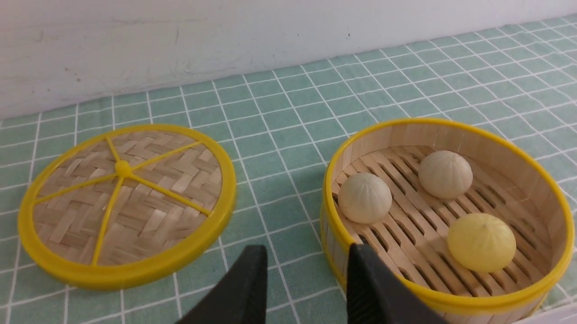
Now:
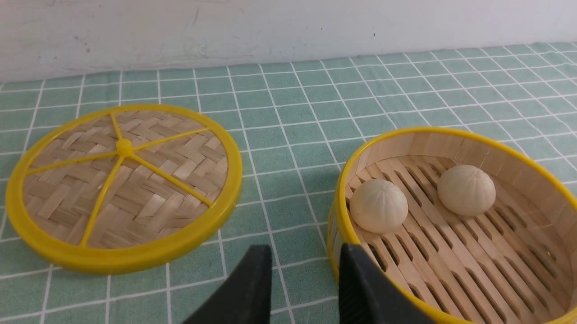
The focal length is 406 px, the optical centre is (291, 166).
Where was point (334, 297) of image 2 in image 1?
[332, 287]
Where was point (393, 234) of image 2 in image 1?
[380, 222]
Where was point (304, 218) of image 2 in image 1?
[298, 217]
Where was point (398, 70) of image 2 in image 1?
[375, 66]
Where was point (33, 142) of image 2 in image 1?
[36, 173]
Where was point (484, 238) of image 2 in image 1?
[466, 217]
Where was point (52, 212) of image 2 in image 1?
[62, 236]
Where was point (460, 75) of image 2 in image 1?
[435, 64]
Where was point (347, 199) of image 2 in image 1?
[335, 194]
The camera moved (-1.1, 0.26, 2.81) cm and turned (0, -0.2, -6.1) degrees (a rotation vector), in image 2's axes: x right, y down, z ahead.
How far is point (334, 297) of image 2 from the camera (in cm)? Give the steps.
Same point in image 1: (332, 287)
Lens distortion: small
Without the rotation = (332, 287) rotated by (0, 0.2, 6.1) degrees = (320, 291)
Disparity in x = 320 - 334 = -14 px
Pixels from centre = 320 - 291 = 29 px
Depth = (focal length · move right - pixels from centre · move ahead) / disparity = (406 · (-1.1) - 29 · 2.81) / (-14) = (-446.6 - 81.49) / (-14) = -528.09 / (-14) = 37.7 cm
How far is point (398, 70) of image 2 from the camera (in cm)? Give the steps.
Same point in image 1: (375, 66)
Lens distortion: small
Without the rotation = (375, 66) rotated by (0, 0.2, 6.1) degrees = (387, 75)
Disparity in x = 387 - 398 = -11 px
Pixels from centre = 387 - 291 = 96 px
Depth = (focal length · move right - pixels from centre · move ahead) / disparity = (406 · (-1.1) - 96 · 2.81) / (-11) = (-446.6 - 269.76) / (-11) = -716.36 / (-11) = 65.1 cm
